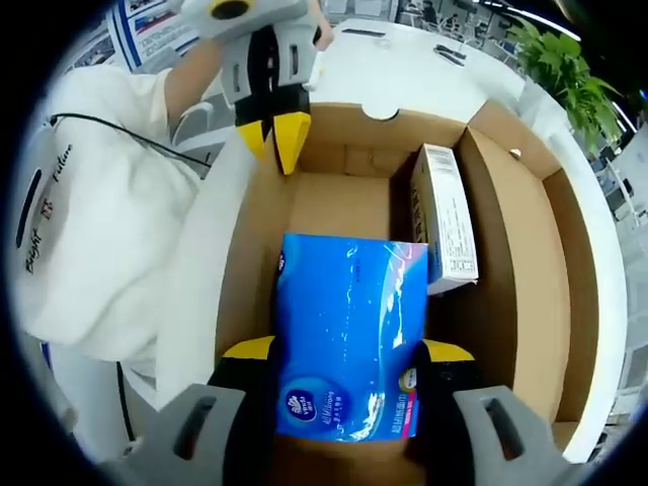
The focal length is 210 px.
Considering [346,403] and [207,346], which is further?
[207,346]

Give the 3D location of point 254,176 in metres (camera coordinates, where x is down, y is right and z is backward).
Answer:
(-0.041, -0.051, -0.113)

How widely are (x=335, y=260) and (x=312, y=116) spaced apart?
11.6 cm

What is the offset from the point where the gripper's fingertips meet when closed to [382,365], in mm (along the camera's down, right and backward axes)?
(8, 11, 27)

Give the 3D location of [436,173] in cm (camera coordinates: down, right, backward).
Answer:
(-5.6, 7.3, -14.5)

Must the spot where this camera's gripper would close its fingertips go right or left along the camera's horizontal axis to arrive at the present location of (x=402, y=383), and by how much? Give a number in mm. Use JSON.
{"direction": "right", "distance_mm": 22}

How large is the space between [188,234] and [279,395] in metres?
0.20

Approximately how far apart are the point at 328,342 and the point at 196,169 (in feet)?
1.20

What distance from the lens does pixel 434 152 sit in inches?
6.04

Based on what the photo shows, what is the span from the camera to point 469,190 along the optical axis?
140mm

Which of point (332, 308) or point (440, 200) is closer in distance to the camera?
point (332, 308)

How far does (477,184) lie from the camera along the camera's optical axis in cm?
13.0

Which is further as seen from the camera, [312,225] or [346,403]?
[312,225]

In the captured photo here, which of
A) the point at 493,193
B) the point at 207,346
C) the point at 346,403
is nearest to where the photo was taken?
the point at 346,403

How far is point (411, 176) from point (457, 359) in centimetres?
17.6

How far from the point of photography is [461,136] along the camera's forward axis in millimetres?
146

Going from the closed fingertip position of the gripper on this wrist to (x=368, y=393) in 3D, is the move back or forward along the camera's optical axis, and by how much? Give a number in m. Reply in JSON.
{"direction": "back", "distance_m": 0.034}

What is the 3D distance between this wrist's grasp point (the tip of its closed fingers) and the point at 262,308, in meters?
0.07

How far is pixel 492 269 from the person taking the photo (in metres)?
0.11

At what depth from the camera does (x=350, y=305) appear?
115mm

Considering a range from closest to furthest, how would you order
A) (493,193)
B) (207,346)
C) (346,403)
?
(346,403) < (493,193) < (207,346)

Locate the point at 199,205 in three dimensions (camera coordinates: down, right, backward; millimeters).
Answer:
(-49, -166, -207)

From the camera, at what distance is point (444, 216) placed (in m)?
0.13

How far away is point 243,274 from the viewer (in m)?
0.11

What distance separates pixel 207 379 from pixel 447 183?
0.27 meters

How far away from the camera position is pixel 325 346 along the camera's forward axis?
0.10 m

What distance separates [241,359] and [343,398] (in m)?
0.06
